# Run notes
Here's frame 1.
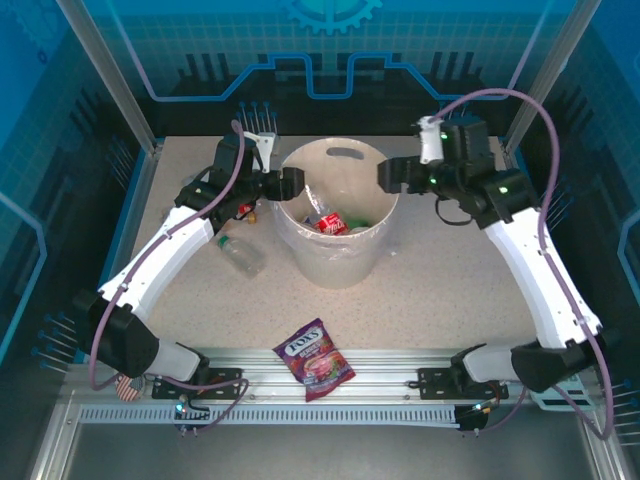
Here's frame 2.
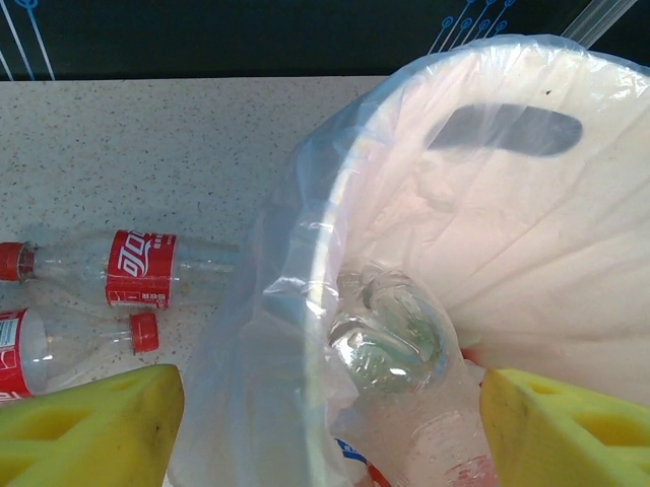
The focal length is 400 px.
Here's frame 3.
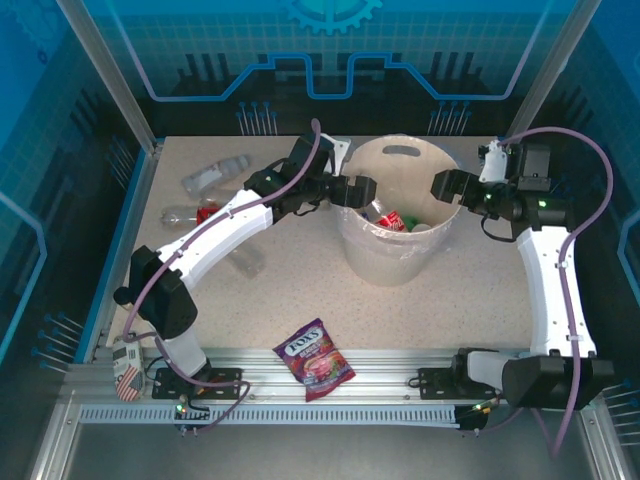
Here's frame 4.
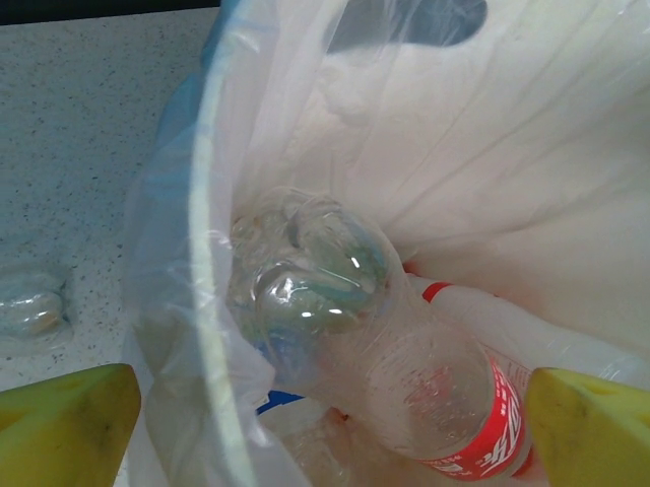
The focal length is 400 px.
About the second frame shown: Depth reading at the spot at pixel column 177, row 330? 0.346 m.
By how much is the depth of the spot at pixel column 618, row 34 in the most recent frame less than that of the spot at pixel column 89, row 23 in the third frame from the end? 0.202 m.
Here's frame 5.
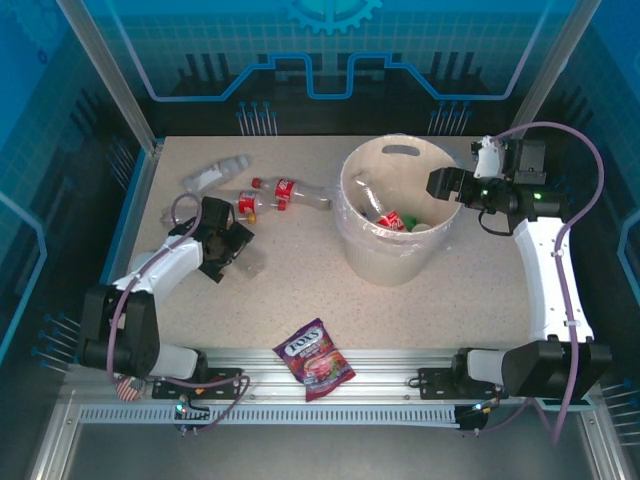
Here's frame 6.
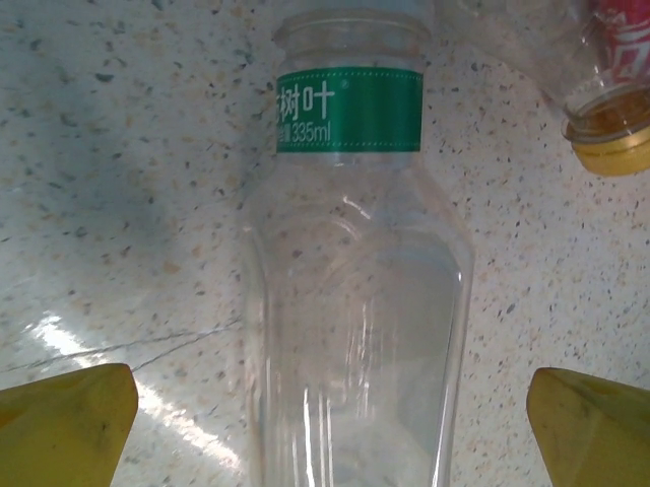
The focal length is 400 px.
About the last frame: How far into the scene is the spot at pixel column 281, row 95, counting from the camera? 0.099 m.
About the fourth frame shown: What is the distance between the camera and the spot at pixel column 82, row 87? 0.380 m.
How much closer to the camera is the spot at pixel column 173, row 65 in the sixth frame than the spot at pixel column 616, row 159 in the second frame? 0.083 m.
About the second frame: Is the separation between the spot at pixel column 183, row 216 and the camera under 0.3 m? No.
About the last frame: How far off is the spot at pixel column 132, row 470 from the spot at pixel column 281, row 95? 0.138 m.
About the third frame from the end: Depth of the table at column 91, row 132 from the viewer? 0.366 m.
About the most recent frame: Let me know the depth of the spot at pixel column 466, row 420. 0.195 m.
